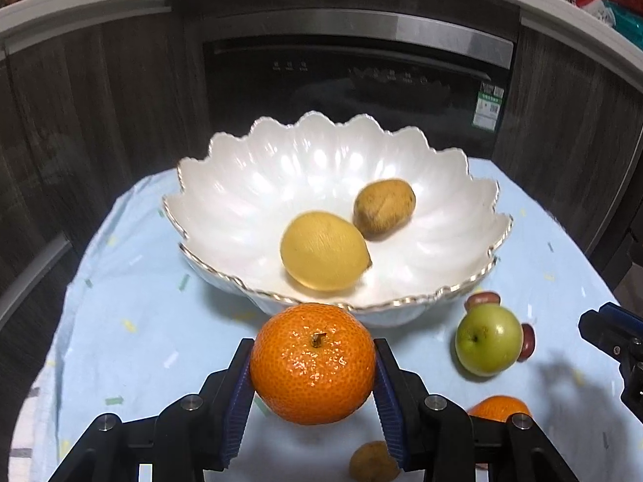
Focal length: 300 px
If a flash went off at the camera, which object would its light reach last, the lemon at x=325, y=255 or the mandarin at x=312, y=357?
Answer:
The lemon
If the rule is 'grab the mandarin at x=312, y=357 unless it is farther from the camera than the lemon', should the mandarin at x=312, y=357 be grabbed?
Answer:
Yes
